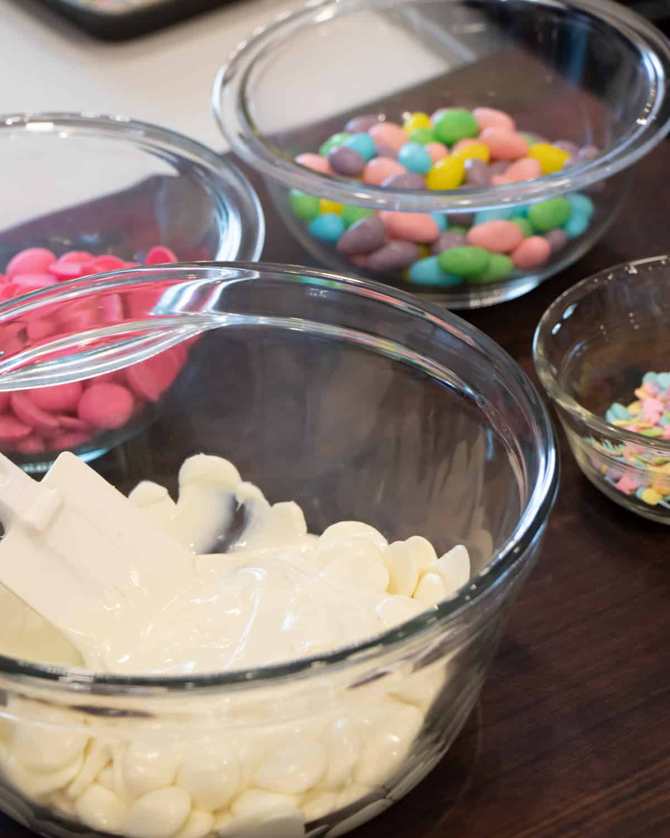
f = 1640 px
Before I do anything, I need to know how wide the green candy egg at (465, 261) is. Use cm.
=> 1.3 cm
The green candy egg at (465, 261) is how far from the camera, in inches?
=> 27.0 in
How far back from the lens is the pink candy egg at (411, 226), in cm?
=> 68.8 cm
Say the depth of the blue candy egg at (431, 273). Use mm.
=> 693 mm
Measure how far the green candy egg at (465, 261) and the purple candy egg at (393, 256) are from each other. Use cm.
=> 3.0 cm
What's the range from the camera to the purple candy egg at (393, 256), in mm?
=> 691 mm
